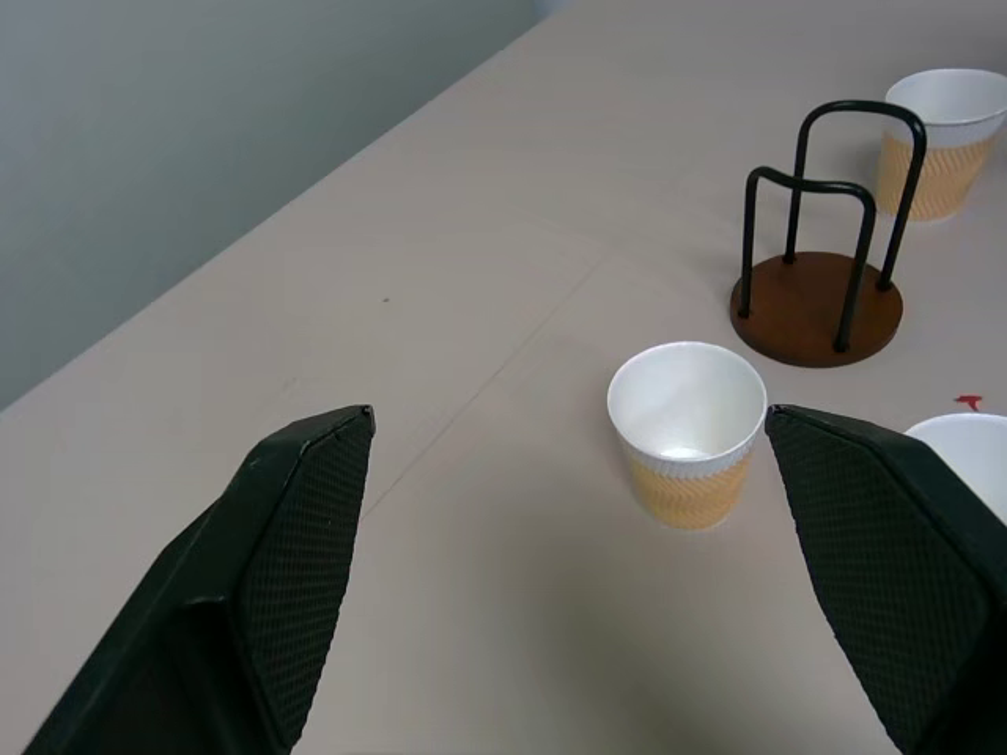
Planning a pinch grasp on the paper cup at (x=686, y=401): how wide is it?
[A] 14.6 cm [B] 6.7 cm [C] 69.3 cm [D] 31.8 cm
[B]
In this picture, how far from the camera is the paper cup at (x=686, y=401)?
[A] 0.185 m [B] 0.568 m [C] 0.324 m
[C]
